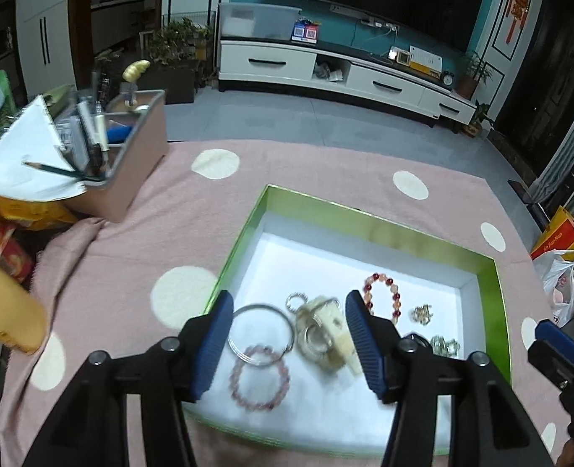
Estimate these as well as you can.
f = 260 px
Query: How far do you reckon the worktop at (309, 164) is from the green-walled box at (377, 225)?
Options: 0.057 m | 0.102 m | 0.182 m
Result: 0.182 m
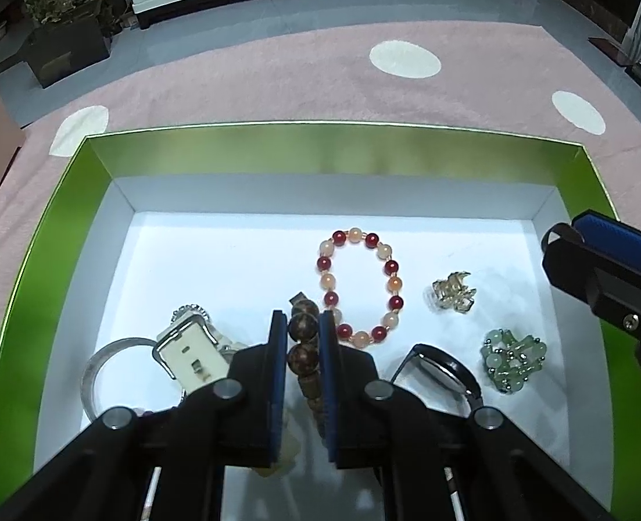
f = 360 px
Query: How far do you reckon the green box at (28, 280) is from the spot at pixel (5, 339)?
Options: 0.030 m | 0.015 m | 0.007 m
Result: 0.030 m
